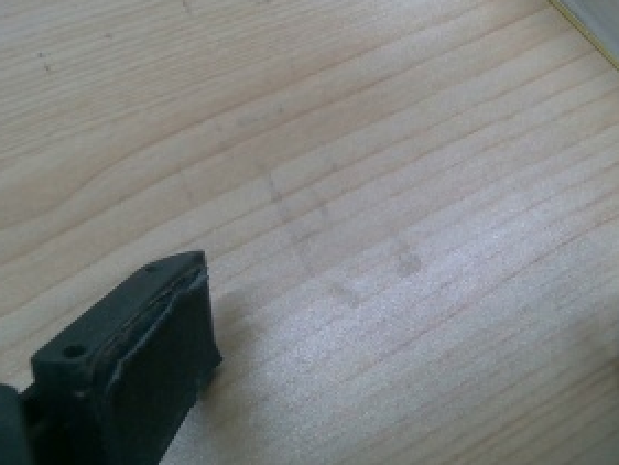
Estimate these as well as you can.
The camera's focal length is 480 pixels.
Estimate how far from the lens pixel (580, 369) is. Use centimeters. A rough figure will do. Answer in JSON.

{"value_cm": 10}

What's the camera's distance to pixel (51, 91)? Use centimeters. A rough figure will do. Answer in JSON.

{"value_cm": 14}

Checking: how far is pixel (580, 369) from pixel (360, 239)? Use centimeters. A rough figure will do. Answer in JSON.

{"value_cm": 6}

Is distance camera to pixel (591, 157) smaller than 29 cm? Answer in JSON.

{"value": true}

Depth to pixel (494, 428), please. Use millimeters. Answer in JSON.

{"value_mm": 93}

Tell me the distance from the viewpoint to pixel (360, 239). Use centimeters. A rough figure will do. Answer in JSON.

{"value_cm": 11}

